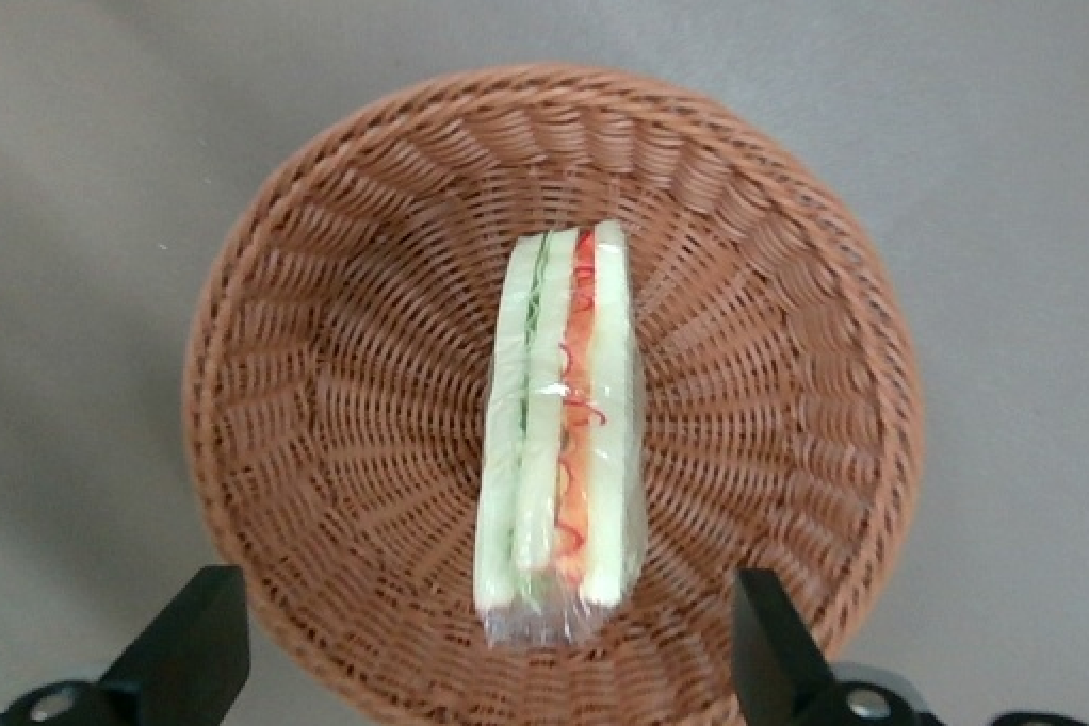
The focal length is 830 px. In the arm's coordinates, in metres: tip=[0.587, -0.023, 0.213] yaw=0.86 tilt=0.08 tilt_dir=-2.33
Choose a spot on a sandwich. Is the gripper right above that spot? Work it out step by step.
Sandwich: at (557, 435)
Going straight down, the gripper lands at: (549, 409)
Offset right in the picture ≈ 0.002 m
Offset up in the picture ≈ -0.007 m
Picture right, in the arm's axes = (cos(yaw), sin(yaw)) = (cos(0.86), sin(0.86)) = (0.652, 0.758)
Picture up, in the arm's axes = (-sin(yaw), cos(yaw)) = (-0.758, 0.652)
Move = offset right × picture right + offset up × picture up = 0.002 × (0.652, 0.758) + (-0.007) × (-0.758, 0.652) = (0.007, -0.003) m
Target = tip + move = (0.587, -0.023) + (0.007, -0.003) = (0.594, -0.026) m
Distance to move = √(0.007² + (-0.003)²) = 0.008 m
Lined up (within 0.02 m)? 0.008 < 0.02, so yes
